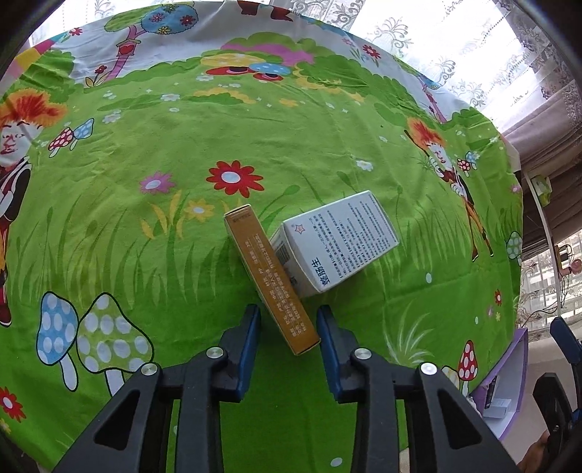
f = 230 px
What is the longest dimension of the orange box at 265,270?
7.9 cm
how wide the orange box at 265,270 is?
1.5 cm
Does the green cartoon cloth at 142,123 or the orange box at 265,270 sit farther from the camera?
The green cartoon cloth
